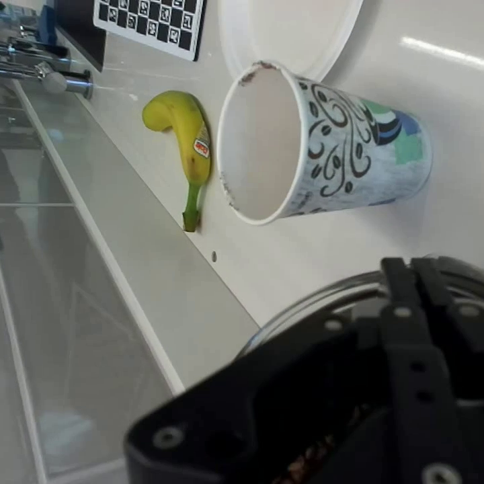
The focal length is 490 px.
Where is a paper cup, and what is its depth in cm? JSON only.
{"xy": [352, 144], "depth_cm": 25.3}
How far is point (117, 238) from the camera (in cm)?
55.3
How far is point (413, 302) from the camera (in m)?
0.136
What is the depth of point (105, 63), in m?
0.829
